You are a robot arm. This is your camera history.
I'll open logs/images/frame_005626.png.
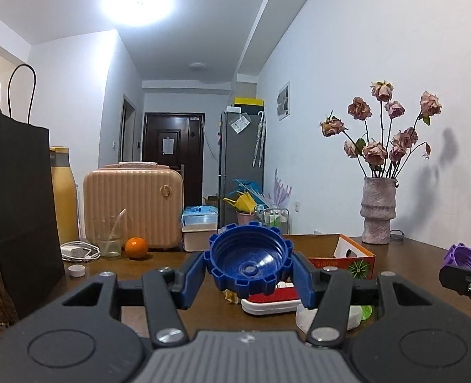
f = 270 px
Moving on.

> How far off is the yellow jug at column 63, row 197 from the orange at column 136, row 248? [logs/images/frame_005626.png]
around 299 millimetres
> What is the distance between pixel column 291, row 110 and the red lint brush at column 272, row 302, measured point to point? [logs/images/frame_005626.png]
around 2283 millimetres
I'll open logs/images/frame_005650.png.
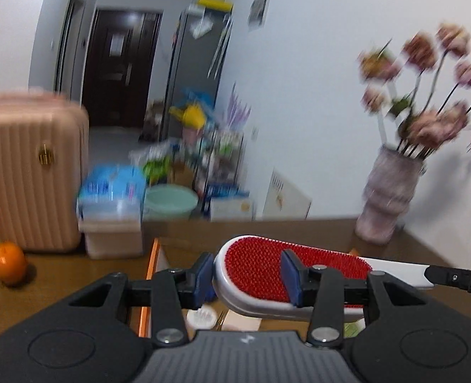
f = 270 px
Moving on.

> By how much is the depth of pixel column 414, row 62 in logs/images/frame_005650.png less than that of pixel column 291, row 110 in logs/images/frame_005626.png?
2065 millimetres
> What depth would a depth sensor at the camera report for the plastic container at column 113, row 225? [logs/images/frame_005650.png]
around 370 millimetres
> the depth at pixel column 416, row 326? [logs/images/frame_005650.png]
around 52 millimetres
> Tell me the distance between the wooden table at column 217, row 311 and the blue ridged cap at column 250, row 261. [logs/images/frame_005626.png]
around 310 millimetres
